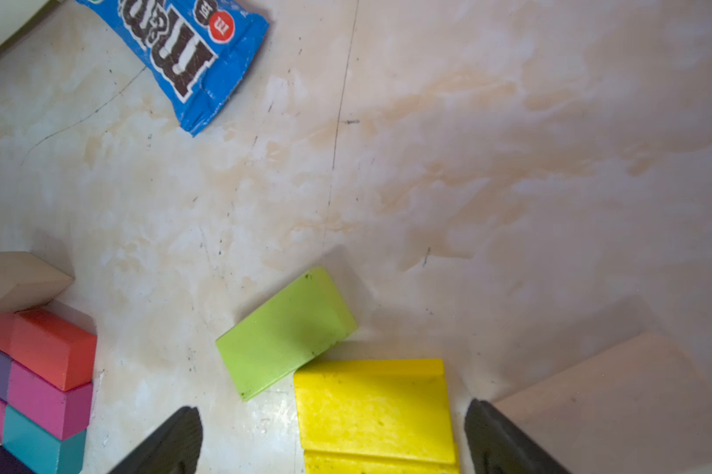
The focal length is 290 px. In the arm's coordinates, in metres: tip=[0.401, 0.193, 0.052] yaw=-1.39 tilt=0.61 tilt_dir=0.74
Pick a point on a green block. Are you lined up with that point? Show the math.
Green block: at (303, 321)
Where the gripper would land if lowered straight down: (352, 394)
Offset right in the image ≈ -0.022 m
Offset up in the image ≈ 0.025 m
Image right, in the arm's axes = (cos(yaw), sin(yaw)) = (cos(-1.39), sin(-1.39)) = (0.180, -0.984)
Image up, in the arm's axes = (-sin(yaw), cos(yaw)) = (0.984, 0.180)
Move = offset right × image right + offset up × image up = -0.022 × (0.180, -0.984) + 0.025 × (0.984, 0.180) = (0.021, 0.026) m
Target = tip + move = (0.401, 0.193) + (0.021, 0.026) = (0.422, 0.219) m
Distance to move = √(0.021² + 0.026²) = 0.033 m
Lined up (within 0.02 m)? 0.033 ≥ 0.02, so no
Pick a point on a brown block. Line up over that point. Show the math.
Brown block: at (17, 281)
Where the gripper would land if lowered straight down: (352, 394)
Offset right in the image ≈ -0.203 m
Offset up in the image ≈ 0.037 m
Image right, in the arm's axes = (cos(yaw), sin(yaw)) = (cos(-1.39), sin(-1.39)) = (0.180, -0.984)
Image up, in the arm's axes = (-sin(yaw), cos(yaw)) = (0.984, 0.180)
Move = offset right × image right + offset up × image up = -0.203 × (0.180, -0.984) + 0.037 × (0.984, 0.180) = (0.000, 0.206) m
Target = tip + move = (0.401, 0.193) + (0.000, 0.206) = (0.401, 0.399) m
Distance to move = √(0.000² + 0.206²) = 0.206 m
Lined up to begin with (within 0.02 m)? 0.206 ≥ 0.02, so no
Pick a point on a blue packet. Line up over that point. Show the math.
Blue packet: at (195, 40)
Where the gripper would land if lowered straight down: (352, 394)
Offset right in the image ≈ -0.078 m
Offset up in the image ≈ 0.148 m
Image right, in the arm's axes = (cos(yaw), sin(yaw)) = (cos(-1.39), sin(-1.39)) = (0.180, -0.984)
Image up, in the arm's axes = (-sin(yaw), cos(yaw)) = (0.984, 0.180)
Move = offset right × image right + offset up × image up = -0.078 × (0.180, -0.984) + 0.148 × (0.984, 0.180) = (0.132, 0.103) m
Target = tip + move = (0.401, 0.193) + (0.132, 0.103) = (0.533, 0.296) m
Distance to move = √(0.132² + 0.103²) = 0.167 m
Lined up to begin with (within 0.02 m)? 0.167 ≥ 0.02, so no
